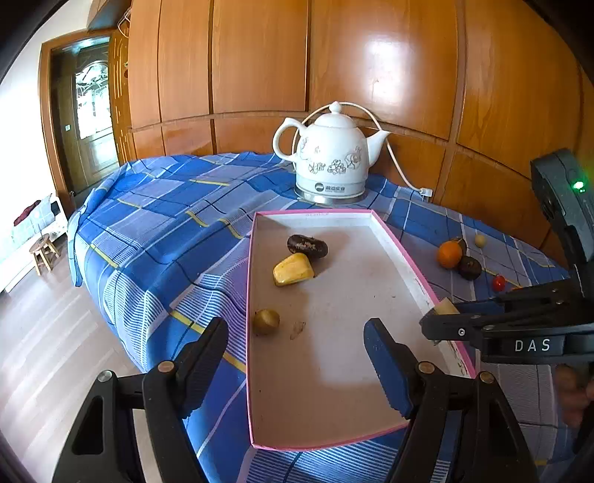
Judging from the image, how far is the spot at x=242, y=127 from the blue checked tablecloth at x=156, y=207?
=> 41.3 centimeters.
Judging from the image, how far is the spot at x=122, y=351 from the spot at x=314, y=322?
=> 89.5 centimeters.
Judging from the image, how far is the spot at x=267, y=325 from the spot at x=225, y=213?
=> 26.1 centimeters.
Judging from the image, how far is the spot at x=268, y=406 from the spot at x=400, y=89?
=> 62.5 centimeters.
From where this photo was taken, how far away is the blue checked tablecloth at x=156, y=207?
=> 43.2 centimeters.
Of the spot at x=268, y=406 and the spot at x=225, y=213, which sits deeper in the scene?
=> The spot at x=225, y=213.
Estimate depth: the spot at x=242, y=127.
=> 65.1 centimeters.
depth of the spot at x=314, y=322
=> 21.7 centimeters.
